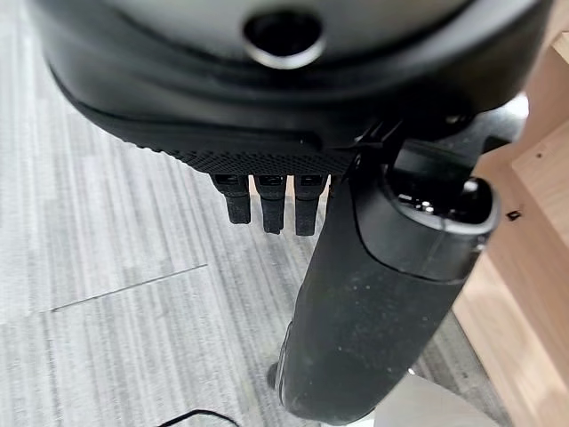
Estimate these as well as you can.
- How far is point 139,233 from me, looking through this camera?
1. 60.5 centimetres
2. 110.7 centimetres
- 1
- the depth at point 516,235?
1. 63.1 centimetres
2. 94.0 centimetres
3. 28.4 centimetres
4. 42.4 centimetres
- 1
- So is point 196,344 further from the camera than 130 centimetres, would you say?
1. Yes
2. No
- 2
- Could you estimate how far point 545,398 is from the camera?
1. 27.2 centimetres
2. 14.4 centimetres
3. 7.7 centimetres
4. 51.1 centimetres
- 4
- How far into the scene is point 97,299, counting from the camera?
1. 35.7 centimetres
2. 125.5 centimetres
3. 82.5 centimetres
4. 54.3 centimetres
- 4
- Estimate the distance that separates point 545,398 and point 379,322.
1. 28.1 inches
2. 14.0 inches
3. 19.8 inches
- 1
